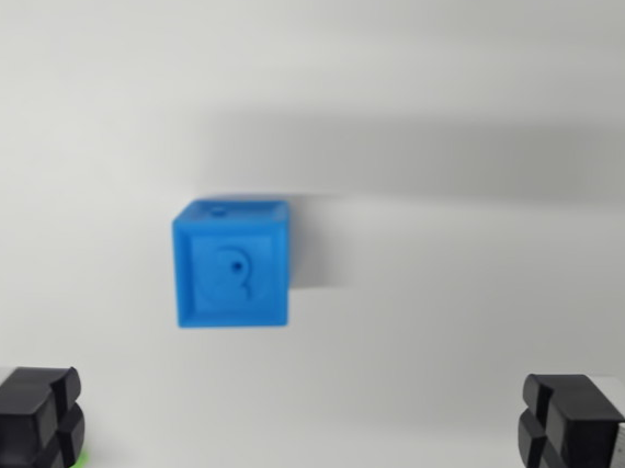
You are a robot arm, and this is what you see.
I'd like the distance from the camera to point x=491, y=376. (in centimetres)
32.9
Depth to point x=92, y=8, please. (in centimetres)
28.0
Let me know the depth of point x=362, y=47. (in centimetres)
28.7
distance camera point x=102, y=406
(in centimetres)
32.9
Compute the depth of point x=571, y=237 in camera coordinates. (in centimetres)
31.1
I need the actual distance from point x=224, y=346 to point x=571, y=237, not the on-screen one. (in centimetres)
20.6
